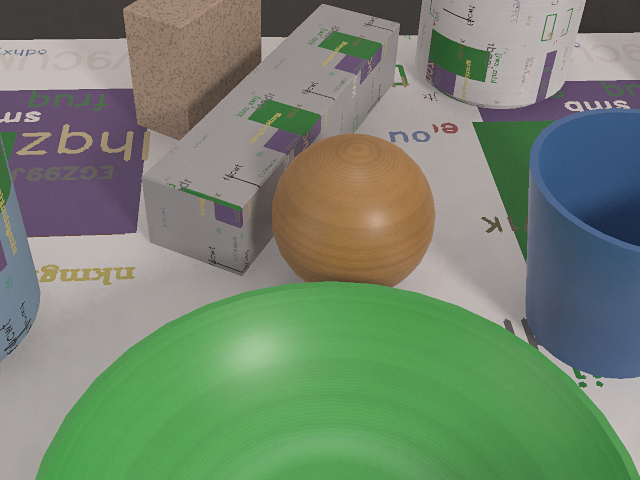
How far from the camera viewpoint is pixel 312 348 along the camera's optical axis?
31.3 cm

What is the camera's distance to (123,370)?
0.282 metres

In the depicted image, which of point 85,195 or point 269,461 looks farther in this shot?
point 85,195

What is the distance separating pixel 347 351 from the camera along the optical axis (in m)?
0.314

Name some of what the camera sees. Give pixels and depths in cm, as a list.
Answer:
- ball [353, 212]: 31.9 cm

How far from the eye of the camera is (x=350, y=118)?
1.440ft

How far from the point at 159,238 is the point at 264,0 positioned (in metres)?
2.291

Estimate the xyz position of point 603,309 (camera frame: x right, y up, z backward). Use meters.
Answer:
(0.101, -0.025, -0.306)

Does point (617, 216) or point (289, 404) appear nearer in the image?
point (289, 404)

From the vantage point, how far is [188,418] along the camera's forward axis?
0.968ft

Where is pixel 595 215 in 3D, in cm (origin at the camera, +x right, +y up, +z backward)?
(11.6, 1.0, -36.4)

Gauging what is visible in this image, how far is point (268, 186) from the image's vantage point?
366 millimetres

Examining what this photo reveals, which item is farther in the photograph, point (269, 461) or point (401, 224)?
point (401, 224)

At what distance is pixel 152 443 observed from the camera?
28.5cm

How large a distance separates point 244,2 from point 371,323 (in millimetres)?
203

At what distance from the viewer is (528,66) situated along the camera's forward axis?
1.485 feet

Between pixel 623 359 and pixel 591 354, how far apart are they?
0.012 metres

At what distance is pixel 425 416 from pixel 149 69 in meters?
0.223
